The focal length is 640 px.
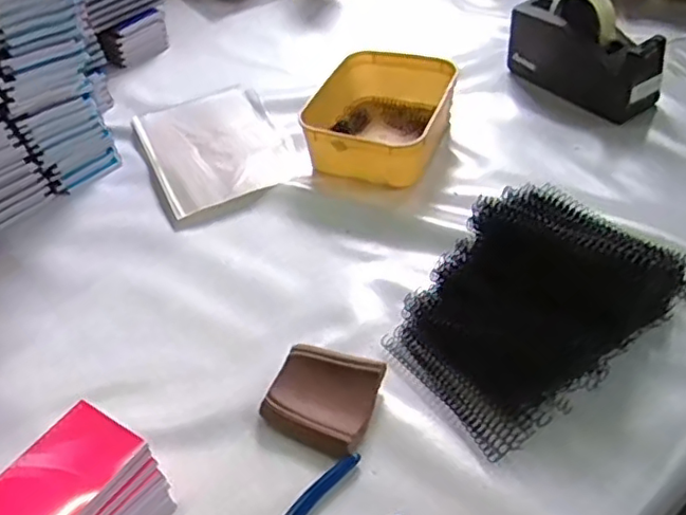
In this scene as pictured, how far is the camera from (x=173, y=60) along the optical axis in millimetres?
1104

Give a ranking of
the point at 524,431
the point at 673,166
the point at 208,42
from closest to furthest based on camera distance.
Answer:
the point at 524,431 < the point at 673,166 < the point at 208,42

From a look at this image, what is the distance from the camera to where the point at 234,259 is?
2.367 ft

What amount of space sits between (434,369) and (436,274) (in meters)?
0.097

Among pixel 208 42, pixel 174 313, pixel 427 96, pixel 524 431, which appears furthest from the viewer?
pixel 208 42

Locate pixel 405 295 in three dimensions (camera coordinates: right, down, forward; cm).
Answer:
(6.2, 3.9, 63.7)

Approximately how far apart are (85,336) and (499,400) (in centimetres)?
41.2

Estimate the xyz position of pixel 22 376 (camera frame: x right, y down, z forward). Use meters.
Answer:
(-0.309, 0.116, 0.617)

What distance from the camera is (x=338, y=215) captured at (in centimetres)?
76.3

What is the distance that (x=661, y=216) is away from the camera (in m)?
0.731

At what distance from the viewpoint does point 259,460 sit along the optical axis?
528 millimetres

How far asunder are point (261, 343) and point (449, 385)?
0.189 m

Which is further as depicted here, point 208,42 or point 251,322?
point 208,42

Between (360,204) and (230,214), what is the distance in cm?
15.5

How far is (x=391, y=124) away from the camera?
0.876 m

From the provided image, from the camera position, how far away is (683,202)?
0.735 meters

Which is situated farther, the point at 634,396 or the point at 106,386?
the point at 106,386

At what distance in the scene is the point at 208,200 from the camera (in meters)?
0.785

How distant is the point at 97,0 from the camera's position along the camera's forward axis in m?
1.030

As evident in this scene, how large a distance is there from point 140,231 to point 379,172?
292 mm

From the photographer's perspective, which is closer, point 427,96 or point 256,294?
point 256,294

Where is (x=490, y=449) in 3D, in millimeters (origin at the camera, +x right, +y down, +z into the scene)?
(120, 156, 511)

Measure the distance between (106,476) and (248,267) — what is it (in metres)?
0.293
